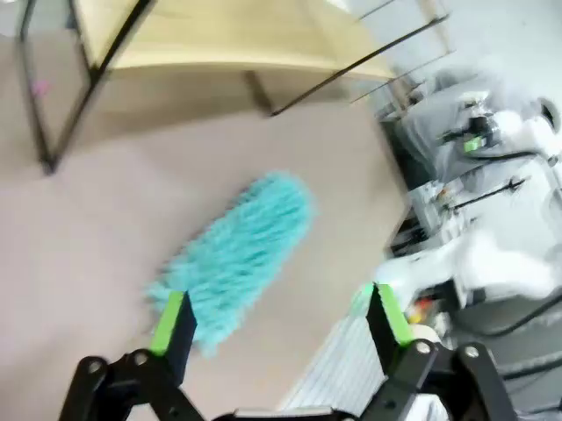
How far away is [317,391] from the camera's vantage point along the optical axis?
672 millimetres

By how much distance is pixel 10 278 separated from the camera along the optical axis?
0.21 meters

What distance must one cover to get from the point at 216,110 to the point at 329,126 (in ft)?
1.24

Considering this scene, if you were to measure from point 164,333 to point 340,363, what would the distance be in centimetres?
77.4

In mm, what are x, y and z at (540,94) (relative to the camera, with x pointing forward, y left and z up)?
(2372, -2703, 1265)

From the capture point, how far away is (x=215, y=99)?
0.48 meters

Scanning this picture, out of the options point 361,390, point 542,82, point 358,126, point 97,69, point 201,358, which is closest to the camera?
point 97,69

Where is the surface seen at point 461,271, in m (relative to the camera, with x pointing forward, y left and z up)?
(0.800, -0.509, -0.161)

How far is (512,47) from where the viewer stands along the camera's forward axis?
92.60 inches

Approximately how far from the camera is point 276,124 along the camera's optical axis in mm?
596

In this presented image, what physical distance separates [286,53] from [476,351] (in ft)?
1.24

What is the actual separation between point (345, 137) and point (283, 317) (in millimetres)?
547

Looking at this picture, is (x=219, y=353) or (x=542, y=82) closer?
(x=219, y=353)

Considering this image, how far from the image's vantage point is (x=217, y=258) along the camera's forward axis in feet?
1.26

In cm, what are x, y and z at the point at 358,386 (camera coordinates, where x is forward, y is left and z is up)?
(80.4, -21.8, -49.0)

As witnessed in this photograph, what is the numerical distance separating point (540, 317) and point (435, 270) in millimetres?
3160

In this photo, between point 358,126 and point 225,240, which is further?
point 358,126

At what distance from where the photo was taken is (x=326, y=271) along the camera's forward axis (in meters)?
0.58

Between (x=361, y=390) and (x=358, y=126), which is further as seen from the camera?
(x=358, y=126)

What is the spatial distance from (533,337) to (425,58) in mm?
3219

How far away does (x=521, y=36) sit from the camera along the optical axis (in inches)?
88.25

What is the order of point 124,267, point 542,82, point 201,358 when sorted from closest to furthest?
point 124,267
point 201,358
point 542,82

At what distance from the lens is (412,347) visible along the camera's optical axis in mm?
96
